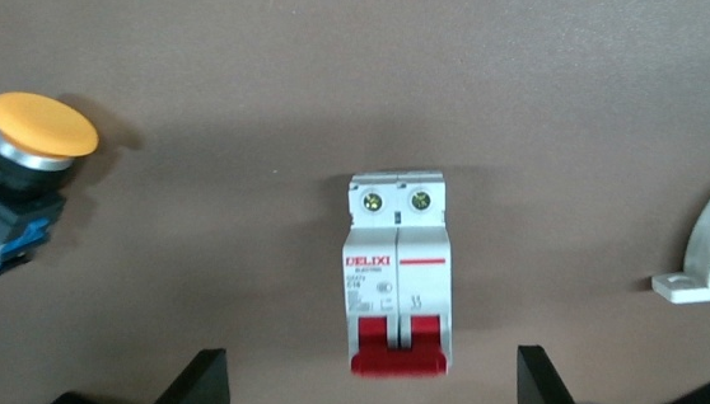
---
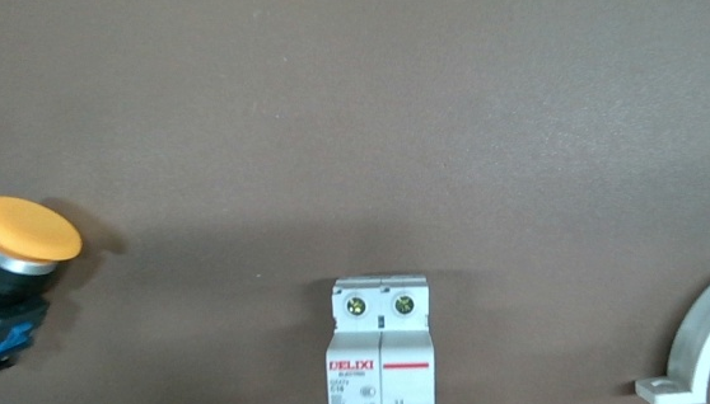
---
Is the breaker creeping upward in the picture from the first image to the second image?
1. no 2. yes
1. no
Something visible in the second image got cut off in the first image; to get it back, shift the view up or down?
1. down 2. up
2. up
